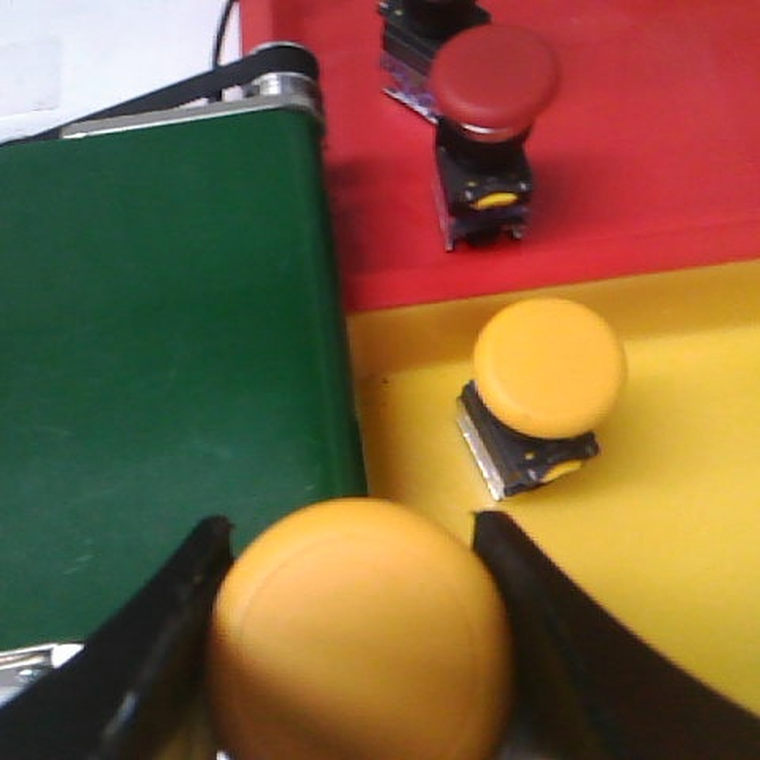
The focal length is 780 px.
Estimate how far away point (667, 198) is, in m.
0.300
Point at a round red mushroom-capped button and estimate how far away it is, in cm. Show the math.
Pixel: (493, 79)
Endpoints: (445, 45), (540, 110)
Size in the image = sqrt((540 - 445)^2 + (110 - 45)^2) = 115 px
Physical size ≈ 3.6 cm
Distance from the camera = focal length * physical size / size in the image = 780 * 3.6 / 115 = 24.4 cm
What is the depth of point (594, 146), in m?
0.312
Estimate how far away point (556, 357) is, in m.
0.201
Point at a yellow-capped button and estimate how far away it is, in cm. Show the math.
Pixel: (550, 360)
Endpoints: (474, 368), (624, 368)
Size in the image = 624 - 474 = 150 px
Physical size ≈ 3.8 cm
Distance from the camera = focal length * physical size / size in the image = 780 * 3.8 / 150 = 19.8 cm
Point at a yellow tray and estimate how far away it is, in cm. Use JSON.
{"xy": [711, 523], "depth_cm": 25.3}
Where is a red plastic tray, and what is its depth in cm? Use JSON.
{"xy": [697, 141], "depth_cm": 31.0}
